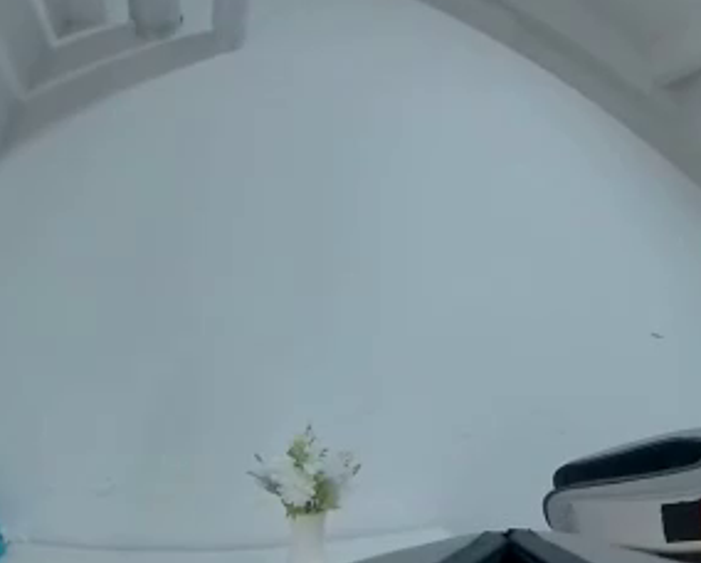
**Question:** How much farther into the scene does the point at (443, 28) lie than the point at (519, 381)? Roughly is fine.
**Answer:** 28 centimetres

